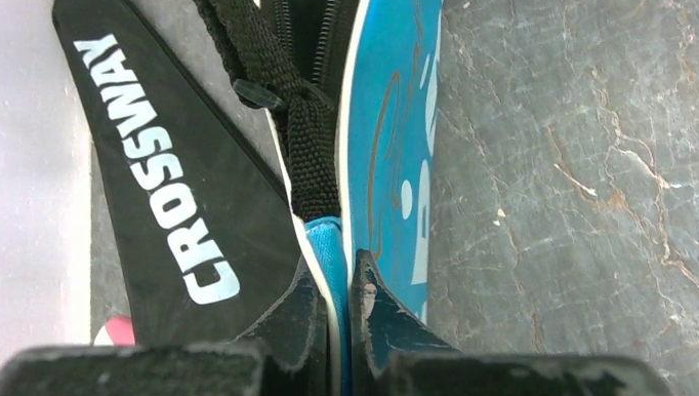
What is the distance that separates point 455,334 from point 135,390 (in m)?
0.327

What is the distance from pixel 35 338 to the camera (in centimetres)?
51.2

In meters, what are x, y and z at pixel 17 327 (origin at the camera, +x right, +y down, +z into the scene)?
(-0.379, 0.148, 0.498)

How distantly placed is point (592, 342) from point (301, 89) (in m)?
0.276

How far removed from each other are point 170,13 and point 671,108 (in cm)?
48.8

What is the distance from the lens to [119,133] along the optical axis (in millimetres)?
477

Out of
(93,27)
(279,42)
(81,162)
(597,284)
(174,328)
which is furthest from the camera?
(81,162)

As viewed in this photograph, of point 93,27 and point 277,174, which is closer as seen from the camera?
point 277,174

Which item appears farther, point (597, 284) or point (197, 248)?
point (197, 248)

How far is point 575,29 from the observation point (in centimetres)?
30.6

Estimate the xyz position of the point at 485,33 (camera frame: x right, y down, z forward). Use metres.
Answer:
(0.103, -0.124, 0.335)

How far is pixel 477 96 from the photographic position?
335mm

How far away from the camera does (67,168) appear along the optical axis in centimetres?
55.9

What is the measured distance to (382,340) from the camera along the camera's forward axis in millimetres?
77

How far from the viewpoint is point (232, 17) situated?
3.99 inches

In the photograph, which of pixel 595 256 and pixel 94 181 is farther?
pixel 94 181

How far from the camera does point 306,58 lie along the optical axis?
0.121m

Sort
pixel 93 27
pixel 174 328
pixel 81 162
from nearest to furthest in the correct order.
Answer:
pixel 174 328 < pixel 93 27 < pixel 81 162

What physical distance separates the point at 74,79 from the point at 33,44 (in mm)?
72

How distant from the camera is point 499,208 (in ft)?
1.057

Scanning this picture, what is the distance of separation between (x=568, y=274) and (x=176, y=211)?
1.111ft

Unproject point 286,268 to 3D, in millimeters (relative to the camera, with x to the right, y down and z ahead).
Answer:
(-54, 60, 377)

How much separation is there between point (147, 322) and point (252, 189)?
0.535ft
